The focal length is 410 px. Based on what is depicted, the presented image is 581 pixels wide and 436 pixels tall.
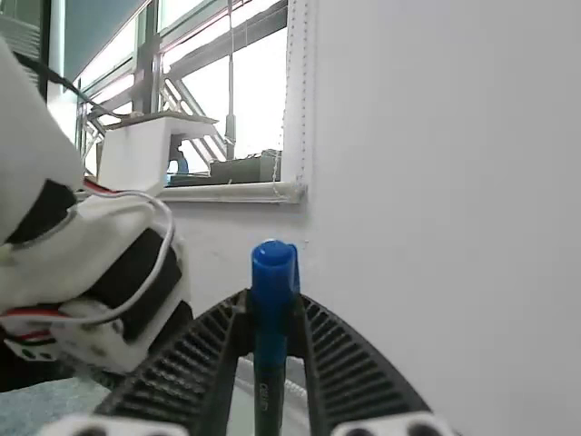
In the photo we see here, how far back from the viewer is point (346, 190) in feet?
1.78

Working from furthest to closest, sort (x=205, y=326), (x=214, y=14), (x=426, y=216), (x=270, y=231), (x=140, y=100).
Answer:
(x=140, y=100)
(x=214, y=14)
(x=270, y=231)
(x=426, y=216)
(x=205, y=326)

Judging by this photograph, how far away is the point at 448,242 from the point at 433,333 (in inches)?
3.98

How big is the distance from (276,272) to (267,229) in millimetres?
535

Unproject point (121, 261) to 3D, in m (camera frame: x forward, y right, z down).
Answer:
(0.149, -0.064, 0.015)

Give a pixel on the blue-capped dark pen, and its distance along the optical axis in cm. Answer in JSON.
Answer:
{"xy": [273, 273], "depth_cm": 12.0}

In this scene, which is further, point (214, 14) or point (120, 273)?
point (214, 14)

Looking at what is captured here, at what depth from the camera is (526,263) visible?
0.38m

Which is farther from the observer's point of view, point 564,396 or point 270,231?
point 270,231

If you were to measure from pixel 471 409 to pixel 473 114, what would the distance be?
300mm

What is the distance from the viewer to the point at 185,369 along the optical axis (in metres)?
0.09

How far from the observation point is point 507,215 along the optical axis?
396 millimetres

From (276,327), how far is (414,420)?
6.0cm

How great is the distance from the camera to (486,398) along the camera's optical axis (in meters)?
0.41

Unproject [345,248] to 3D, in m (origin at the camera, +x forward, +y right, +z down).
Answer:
(0.540, 0.062, 0.040)

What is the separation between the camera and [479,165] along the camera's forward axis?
16.41 inches

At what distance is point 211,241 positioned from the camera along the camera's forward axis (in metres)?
0.77

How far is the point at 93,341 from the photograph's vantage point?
14.3 centimetres
